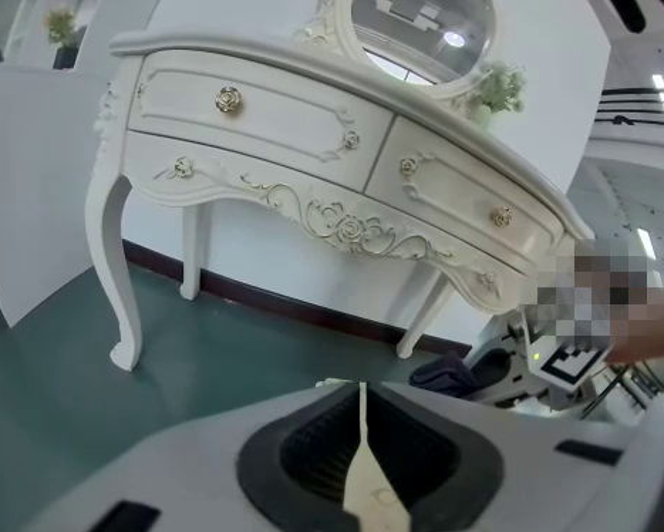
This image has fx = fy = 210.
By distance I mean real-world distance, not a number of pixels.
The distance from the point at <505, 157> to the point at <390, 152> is 169 millimeters.
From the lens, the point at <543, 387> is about 132 millimeters away.
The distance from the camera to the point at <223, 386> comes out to 572 millimeters.
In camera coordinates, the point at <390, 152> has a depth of 268 millimeters.
